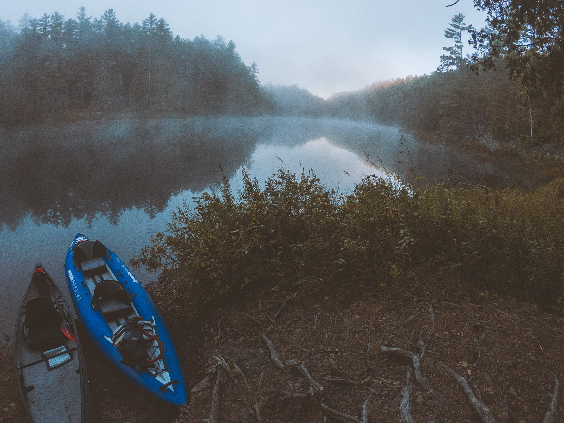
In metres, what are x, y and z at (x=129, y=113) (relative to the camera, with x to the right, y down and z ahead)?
(-23.89, -15.30, 54.11)

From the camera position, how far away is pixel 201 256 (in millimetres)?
6136

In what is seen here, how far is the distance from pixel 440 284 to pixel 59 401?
5.66 m

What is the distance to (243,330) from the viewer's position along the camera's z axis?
561cm

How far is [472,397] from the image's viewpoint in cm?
355

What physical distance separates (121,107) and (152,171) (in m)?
39.3

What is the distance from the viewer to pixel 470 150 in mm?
35018

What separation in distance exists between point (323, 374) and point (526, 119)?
31.1 metres

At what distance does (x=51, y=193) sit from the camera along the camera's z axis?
56.3ft

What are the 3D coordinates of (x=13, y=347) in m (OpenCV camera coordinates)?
(-4.16, 2.10, 5.34)

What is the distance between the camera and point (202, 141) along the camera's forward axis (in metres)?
37.0

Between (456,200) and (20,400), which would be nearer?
(20,400)

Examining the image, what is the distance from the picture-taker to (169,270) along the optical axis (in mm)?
7005

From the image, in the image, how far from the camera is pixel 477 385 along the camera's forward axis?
3.74 m

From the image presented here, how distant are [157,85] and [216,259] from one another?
54830 millimetres

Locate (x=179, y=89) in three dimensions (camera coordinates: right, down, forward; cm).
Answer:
(-1773, -2114, 6009)

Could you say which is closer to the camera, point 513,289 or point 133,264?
point 513,289

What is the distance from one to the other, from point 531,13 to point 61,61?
63.1 meters

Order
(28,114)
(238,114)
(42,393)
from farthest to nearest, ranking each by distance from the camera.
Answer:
1. (238,114)
2. (28,114)
3. (42,393)

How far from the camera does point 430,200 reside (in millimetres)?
6566

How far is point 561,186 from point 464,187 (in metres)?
7.82

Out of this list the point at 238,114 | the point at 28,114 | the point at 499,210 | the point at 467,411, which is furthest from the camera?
the point at 238,114

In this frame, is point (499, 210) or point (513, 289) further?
point (499, 210)
